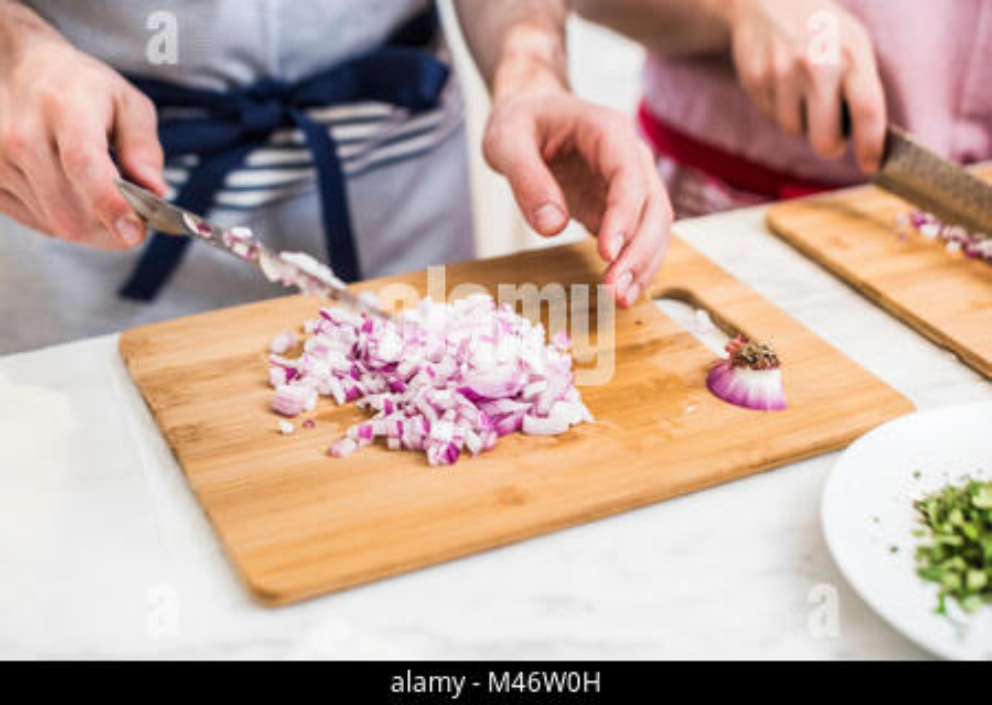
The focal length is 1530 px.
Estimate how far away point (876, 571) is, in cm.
69.6
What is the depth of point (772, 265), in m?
1.01
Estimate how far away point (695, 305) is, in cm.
94.7
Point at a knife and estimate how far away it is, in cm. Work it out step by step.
Position in the image: (245, 250)
Opposite edges: (117, 188), (391, 316)
Apparent span = √((391 − 117)² + (316 − 188)²) = 302 px
Actual span ≈ 15.7 cm
Distance = focal length × actual span ÷ apparent span = 1530 × 15.7 ÷ 302 = 79.5 cm
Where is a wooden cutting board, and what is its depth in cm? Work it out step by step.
Position in the image: (505, 485)
Opposite edges: (188, 465), (896, 393)
Apparent span = √((896 − 188)² + (465 − 393)²) = 712 px
Actual span ≈ 36.7 cm
Distance = focal length × actual span ÷ apparent span = 1530 × 36.7 ÷ 712 = 78.9 cm
